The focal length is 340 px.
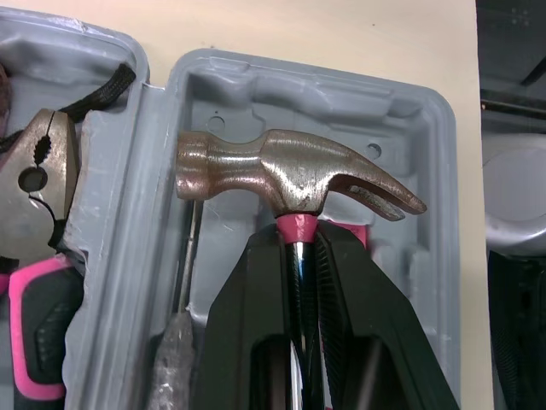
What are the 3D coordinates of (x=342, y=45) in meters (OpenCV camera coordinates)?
(0.034, -0.081, 0.163)

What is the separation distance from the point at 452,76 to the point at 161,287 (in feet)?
0.554

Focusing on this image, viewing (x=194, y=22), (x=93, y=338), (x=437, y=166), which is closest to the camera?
(x=93, y=338)

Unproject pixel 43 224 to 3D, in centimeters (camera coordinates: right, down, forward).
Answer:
(-8.1, 0.5, 11.5)

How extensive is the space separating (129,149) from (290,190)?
0.068 meters

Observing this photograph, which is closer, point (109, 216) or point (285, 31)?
point (109, 216)

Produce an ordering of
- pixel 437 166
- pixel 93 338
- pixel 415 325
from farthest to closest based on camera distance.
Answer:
pixel 437 166 > pixel 93 338 > pixel 415 325

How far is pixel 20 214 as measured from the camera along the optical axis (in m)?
0.114

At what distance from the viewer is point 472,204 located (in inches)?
6.00

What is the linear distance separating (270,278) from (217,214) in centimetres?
5.9

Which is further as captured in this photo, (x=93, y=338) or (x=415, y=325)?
(x=93, y=338)

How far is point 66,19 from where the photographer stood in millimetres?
126

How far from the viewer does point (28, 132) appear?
0.122 m

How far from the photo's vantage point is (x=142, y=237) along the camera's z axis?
116 mm

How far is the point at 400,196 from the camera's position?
9.6cm

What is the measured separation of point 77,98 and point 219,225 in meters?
0.081

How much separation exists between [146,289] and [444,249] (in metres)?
0.111

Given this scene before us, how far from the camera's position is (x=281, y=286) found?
0.068 m

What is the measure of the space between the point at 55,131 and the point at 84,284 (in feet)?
0.190

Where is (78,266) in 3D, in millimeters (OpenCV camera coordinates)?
(-70, 20, 117)

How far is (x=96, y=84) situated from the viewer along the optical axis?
0.136 meters

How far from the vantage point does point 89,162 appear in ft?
0.398

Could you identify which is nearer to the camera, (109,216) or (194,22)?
(109,216)
